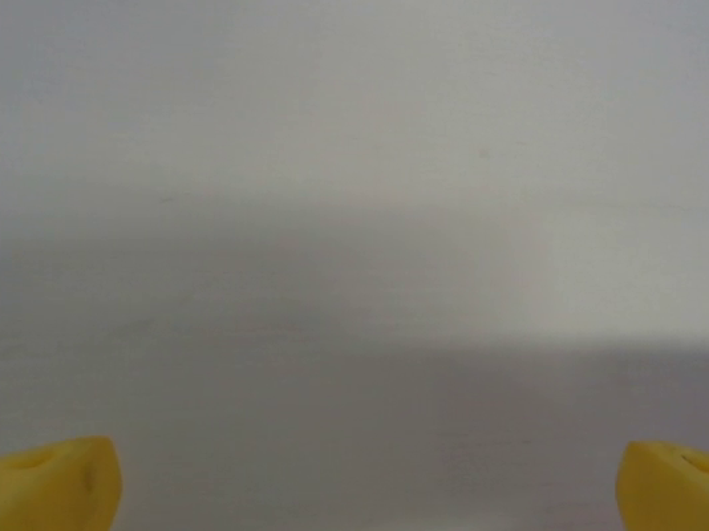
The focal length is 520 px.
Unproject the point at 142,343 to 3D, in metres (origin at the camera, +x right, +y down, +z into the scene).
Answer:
(-0.051, 0.019, 0.124)

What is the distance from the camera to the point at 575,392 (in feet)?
0.533

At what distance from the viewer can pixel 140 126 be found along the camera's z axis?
0.142 meters

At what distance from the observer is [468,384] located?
150 mm

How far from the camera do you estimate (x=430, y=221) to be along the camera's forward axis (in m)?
0.164

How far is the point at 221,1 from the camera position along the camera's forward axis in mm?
164

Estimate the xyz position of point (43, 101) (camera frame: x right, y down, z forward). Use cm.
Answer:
(-8.1, -4.2, 13.5)

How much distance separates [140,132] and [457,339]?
0.350 ft

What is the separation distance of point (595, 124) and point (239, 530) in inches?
7.54

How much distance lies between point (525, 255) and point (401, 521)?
0.301 feet

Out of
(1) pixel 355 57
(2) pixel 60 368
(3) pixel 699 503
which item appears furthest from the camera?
(1) pixel 355 57

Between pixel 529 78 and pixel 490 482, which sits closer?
pixel 490 482

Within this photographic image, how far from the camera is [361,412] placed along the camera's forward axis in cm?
13.7

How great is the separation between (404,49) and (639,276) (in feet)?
0.387

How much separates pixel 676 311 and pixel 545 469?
85mm

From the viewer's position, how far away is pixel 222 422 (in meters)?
0.125

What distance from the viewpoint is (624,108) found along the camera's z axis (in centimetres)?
21.7

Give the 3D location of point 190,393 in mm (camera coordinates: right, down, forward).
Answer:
(-39, 31, 124)

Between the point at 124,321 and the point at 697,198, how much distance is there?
0.222 metres

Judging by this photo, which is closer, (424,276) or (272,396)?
(272,396)

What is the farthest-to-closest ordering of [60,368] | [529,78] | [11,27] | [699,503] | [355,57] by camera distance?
[529,78] > [355,57] > [11,27] > [60,368] > [699,503]

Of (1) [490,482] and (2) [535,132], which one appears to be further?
(2) [535,132]

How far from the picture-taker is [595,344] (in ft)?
0.562
